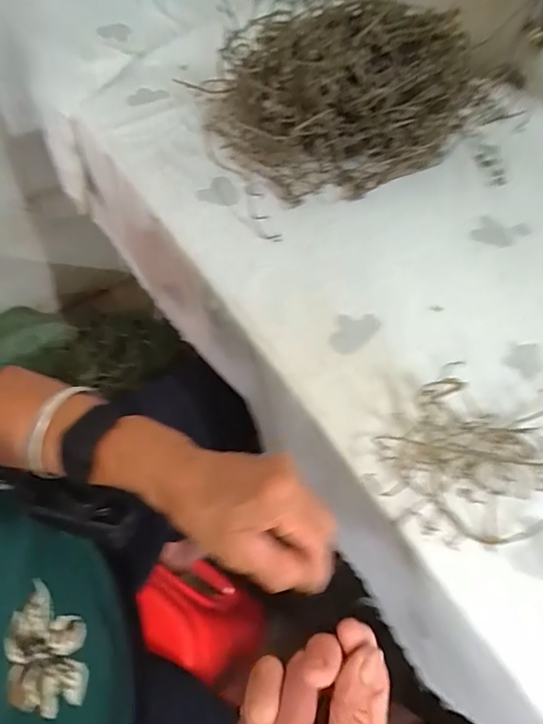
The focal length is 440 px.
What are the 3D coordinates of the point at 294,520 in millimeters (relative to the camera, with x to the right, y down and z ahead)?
(13, 92, 256)

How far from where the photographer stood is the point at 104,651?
1.131 feet

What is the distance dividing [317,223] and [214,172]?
5.19 inches

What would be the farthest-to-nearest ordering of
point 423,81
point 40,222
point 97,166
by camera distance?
point 40,222 > point 97,166 > point 423,81

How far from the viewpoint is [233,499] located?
254mm

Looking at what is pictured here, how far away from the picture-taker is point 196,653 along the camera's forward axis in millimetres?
545

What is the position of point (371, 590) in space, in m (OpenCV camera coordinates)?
(0.121, 0.275, 0.532)

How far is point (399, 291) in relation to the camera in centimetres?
42.5

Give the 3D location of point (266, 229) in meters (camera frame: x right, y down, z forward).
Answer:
(-0.006, -0.139, 0.458)

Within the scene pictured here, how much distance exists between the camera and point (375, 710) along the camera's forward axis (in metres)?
0.23

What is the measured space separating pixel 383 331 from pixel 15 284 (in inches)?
40.70

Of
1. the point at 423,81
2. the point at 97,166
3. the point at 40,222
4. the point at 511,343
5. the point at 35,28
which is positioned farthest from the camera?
the point at 40,222

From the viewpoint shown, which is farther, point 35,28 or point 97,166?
point 35,28

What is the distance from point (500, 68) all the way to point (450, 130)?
0.19m

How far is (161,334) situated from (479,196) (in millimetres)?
725

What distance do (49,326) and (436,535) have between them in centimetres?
106.4

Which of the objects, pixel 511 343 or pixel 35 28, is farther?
pixel 35 28

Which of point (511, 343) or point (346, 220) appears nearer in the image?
point (511, 343)

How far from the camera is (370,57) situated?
1.449 ft

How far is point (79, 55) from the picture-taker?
0.62 metres

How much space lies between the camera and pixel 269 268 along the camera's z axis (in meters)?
0.44

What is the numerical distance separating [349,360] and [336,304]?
6.0 cm

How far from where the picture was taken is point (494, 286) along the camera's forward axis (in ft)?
1.43
